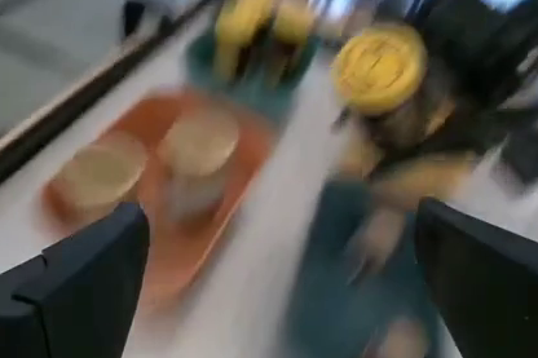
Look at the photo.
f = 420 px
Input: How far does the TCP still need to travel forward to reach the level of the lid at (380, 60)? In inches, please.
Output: 8 in.
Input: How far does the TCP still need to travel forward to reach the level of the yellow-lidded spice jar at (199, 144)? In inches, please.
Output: 9 in.
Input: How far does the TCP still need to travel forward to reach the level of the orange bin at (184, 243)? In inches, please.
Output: 10 in.
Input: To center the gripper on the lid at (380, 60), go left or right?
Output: Right.
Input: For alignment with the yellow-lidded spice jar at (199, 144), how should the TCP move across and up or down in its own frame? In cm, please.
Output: Left by 5 cm, down by 6 cm.
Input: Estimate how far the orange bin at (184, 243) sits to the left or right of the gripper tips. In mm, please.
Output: Left by 66 mm.
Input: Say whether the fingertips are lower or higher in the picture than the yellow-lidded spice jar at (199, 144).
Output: Lower.
